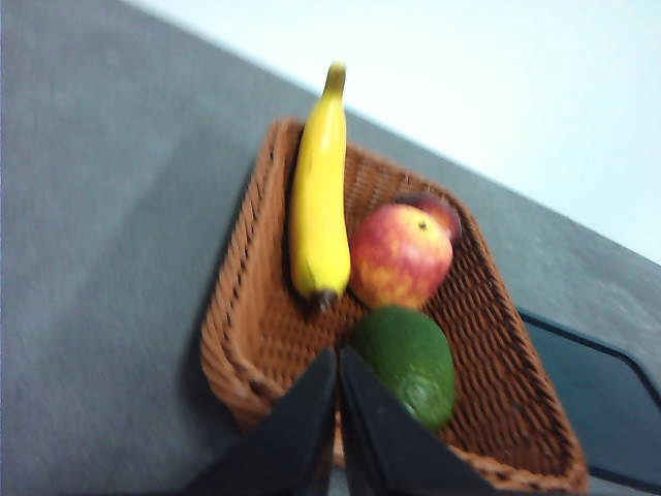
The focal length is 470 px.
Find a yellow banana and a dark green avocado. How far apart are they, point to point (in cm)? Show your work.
Yellow banana: pixel (318, 197), depth ~ 32.1 cm
Dark green avocado: pixel (410, 364), depth ~ 22.9 cm
Difference in the image plane ~ 10.4 cm
Depth difference = 32.1 - 22.9 = 9.2 cm
Distance = sqrt(difference in the image plane**2 + depth difference**2) = sqrt(10.4**2 + 9.2**2) = 13.9 cm
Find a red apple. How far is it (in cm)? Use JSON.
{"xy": [400, 255], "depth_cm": 29.9}
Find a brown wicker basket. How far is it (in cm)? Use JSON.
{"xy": [259, 342], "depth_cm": 25.9}
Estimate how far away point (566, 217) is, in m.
0.823
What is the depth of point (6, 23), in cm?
39.3
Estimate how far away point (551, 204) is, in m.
0.815
